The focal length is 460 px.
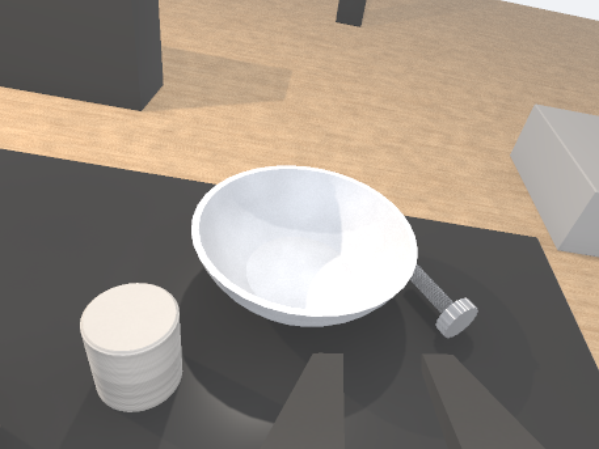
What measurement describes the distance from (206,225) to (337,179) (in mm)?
72

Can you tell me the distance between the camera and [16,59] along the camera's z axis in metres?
1.529

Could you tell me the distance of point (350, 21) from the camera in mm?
2710

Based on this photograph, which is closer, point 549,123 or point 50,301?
point 50,301

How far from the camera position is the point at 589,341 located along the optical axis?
105.3 centimetres

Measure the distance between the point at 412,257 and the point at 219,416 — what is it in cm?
9.8

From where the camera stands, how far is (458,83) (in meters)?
2.254

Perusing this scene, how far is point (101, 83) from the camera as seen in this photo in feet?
5.080

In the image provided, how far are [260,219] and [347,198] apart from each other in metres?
0.046

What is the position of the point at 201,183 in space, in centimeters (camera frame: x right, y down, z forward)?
(-5.6, -2.3, 27.0)

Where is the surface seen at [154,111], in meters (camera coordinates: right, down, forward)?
(-0.489, -0.381, 1.611)

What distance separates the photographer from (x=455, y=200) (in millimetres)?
1440

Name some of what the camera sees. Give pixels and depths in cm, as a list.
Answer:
- bowl [303, 245]: 23.4 cm
- cylinder [134, 346]: 14.4 cm
- bolt [451, 312]: 19.5 cm

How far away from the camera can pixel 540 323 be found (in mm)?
218

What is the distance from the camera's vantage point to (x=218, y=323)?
19.6 centimetres

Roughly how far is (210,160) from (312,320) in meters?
1.313
